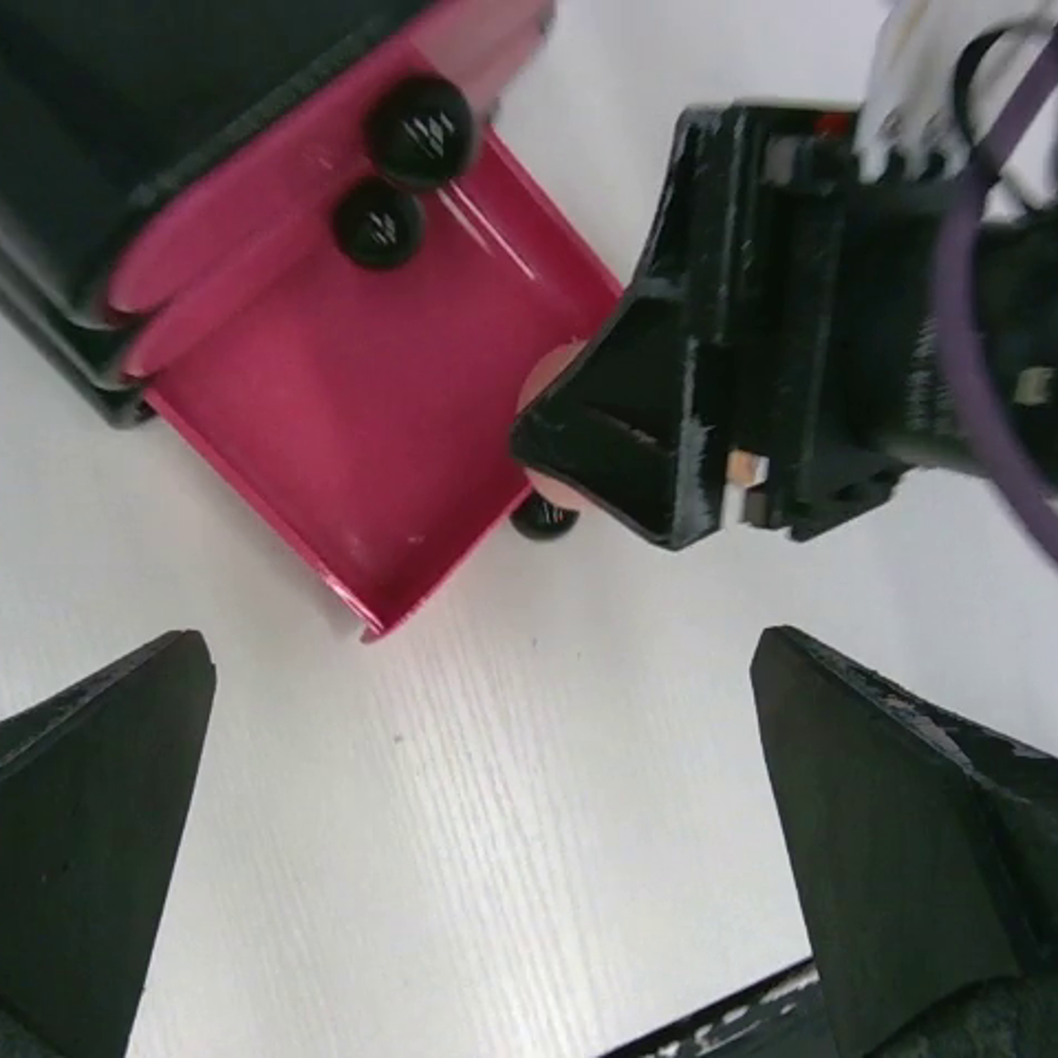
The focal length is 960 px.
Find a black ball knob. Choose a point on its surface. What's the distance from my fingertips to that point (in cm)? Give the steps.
Where the fingertips would meet: at (480, 651), depth ≈ 14.9 cm
Black ball knob: at (422, 122), depth ≈ 24.0 cm
Ahead = object depth - fingertip depth = 24.0 - 14.9 = 9.1 cm
Right of the fingertips ≈ -1.6 cm
Down from the fingertips ≈ -12.2 cm
Distance = √(ahead² + right² + down²) = √(9.1² + (-1.6)² + (-12.2)²) = 15.3 cm
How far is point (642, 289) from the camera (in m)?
0.226
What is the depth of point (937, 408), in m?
0.196
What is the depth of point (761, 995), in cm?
41.4
